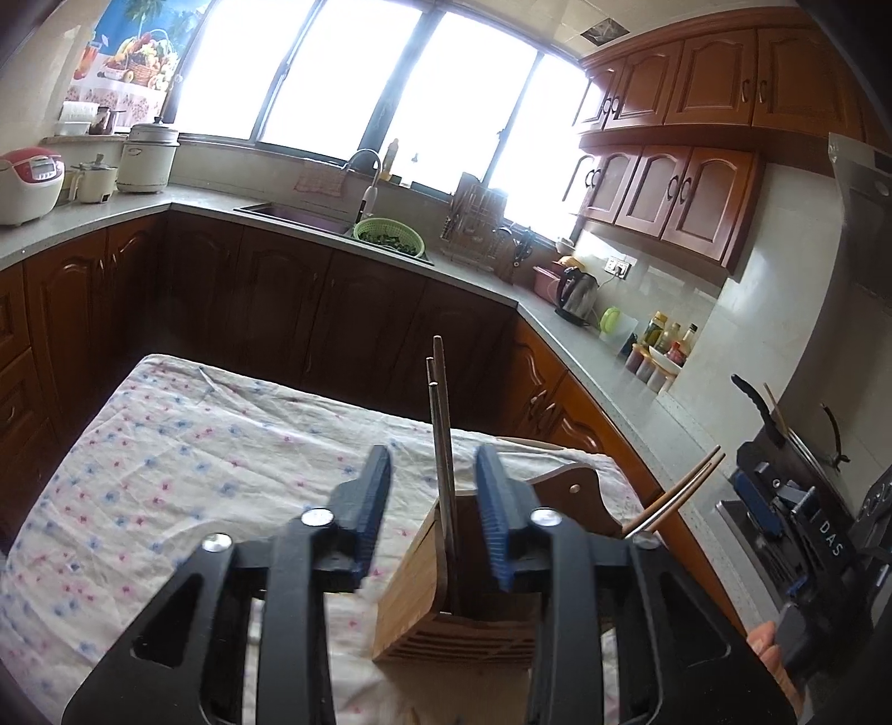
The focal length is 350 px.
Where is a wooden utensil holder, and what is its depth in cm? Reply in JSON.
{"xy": [494, 630], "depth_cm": 14.1}
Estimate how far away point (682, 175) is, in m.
0.823
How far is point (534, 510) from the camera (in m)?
0.084
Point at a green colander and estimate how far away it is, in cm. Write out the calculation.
Location: (373, 225)
Edge pixels: (355, 224), (424, 244)
Apparent size = √((424 - 355)² + (244 - 224)²) = 72 px
Real size ≈ 30.5 cm
Depth = focal length · real size / apparent size = 350 · 30.5 / 72 = 148.3 cm
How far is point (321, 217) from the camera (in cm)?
147.5
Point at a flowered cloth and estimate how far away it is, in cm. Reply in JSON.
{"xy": [193, 452], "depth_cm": 27.8}
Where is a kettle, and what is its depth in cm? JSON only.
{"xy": [577, 288], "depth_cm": 134.6}
